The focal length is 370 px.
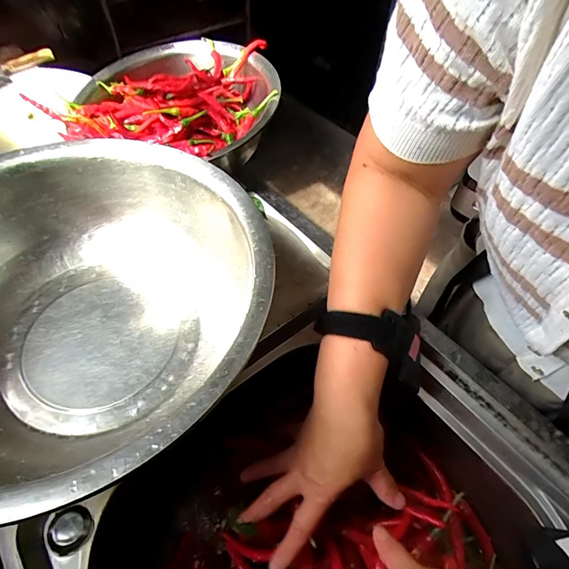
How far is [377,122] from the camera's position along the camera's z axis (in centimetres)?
27.2

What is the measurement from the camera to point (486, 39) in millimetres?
188

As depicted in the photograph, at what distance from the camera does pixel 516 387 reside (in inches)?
16.36

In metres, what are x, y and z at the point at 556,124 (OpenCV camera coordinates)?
(0.139, -0.082, 0.190)

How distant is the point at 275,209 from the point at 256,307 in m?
0.249

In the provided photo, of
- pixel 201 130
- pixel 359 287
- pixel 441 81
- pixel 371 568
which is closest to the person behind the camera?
pixel 441 81

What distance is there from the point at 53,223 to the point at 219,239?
187 mm

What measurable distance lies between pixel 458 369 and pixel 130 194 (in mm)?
404

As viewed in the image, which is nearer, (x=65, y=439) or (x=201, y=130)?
(x=65, y=439)

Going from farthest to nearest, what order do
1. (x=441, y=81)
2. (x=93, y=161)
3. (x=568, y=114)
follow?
1. (x=93, y=161)
2. (x=441, y=81)
3. (x=568, y=114)

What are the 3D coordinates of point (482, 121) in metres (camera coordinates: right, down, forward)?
(0.126, -0.104, 0.236)

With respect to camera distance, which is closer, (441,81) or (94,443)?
(441,81)

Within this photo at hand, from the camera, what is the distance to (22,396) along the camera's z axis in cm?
35.0

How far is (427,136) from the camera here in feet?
0.832

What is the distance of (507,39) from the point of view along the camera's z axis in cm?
19.1

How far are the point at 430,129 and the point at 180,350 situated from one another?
0.993 ft

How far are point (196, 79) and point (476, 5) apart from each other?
1.377ft

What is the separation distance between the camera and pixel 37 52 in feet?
2.808

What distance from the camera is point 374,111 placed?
0.897 feet

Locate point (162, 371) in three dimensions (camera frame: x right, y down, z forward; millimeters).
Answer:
(-123, 87, 373)

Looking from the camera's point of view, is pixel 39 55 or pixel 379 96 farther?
pixel 39 55

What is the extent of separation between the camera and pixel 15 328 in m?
0.389

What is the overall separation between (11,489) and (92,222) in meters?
0.307
